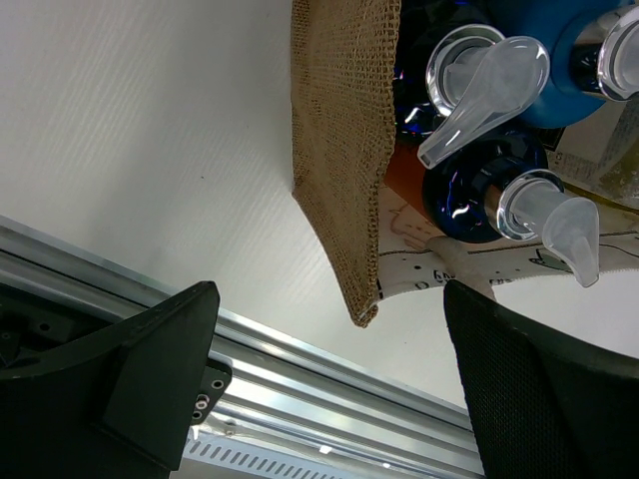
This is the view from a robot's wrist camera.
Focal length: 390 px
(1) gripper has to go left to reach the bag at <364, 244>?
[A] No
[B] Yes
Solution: A
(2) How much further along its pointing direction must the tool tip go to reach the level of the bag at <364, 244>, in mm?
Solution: 10 mm
